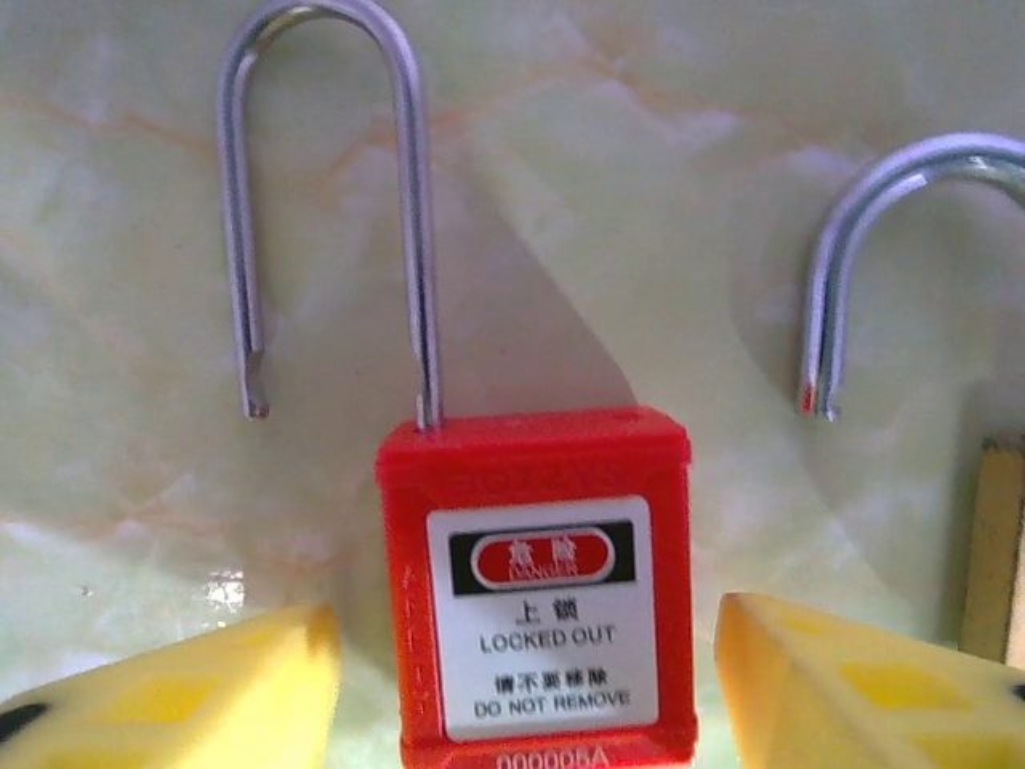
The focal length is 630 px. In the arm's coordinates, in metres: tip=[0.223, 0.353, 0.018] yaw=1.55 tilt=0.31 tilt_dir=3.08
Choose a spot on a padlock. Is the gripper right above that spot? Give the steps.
Padlock: at (538, 537)
Spot straight below the gripper: (528, 630)
Error right in the picture ≈ 0.002 m
Error up in the picture ≈ 0.019 m
Picture right, in the arm's axes = (cos(yaw), sin(yaw)) = (cos(1.55), sin(1.55)) = (0.021, 1.000)
Picture up, in the arm's axes = (-sin(yaw), cos(yaw)) = (-1.000, 0.021)
Move = error right × picture right + error up × picture up = 0.002 × (0.021, 1.000) + 0.019 × (-1.000, 0.021) = (-0.019, 0.002) m
New position = tip + move = (0.223, 0.353) + (-0.019, 0.002) = (0.204, 0.355) m
Length of the move = √((-0.019)² + 0.002²) = 0.019 m
Lined up (within 0.02 m)? 0.019 < 0.02, so yes
